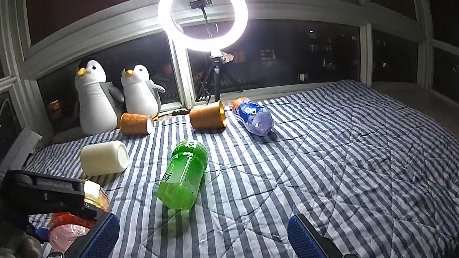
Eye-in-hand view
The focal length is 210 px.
Input: After turning the picture upside down, would the green cup at <183, 179> end up nearer the bottom edge than the blue cup at <41, 233>?
Output: yes
Input: Would it be accurate to say the white cup at <103, 158> is farther from the camera than the blue cup at <41, 233>?
Output: yes
Input: In a Ken Burns effect going from the green cup at <183, 179> to the blue cup at <41, 233>, does the view drift right or left?
Output: left
Input: Which way would a fan aimed from the green cup at <183, 179> at the white cup at <103, 158> push the air, left or right as seen by the camera?
Output: left
